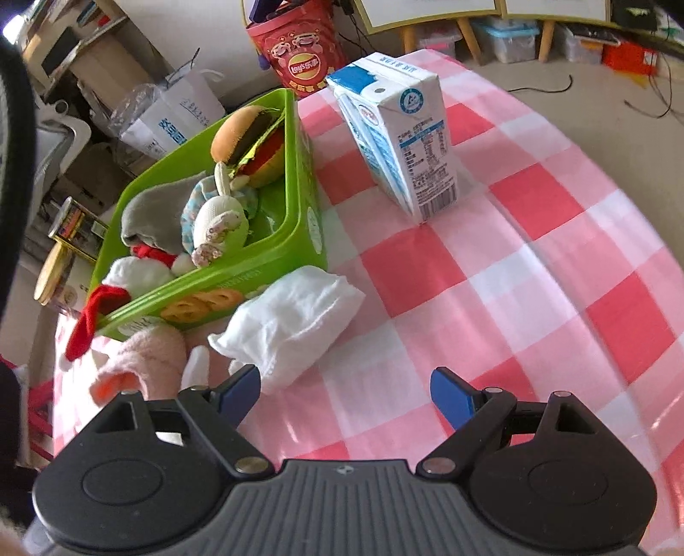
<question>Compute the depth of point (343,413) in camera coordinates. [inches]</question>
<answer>7.2 in from the camera.</answer>
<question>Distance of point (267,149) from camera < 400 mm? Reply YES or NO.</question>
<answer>YES</answer>
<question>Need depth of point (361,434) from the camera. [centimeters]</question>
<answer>Looks like 17.4 cm.</answer>
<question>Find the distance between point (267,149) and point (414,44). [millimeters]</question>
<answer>My estimate is 828 mm.</answer>
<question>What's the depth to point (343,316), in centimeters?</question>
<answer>Its depth is about 17.8 cm.</answer>
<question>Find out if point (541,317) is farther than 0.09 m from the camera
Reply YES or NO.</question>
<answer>YES</answer>
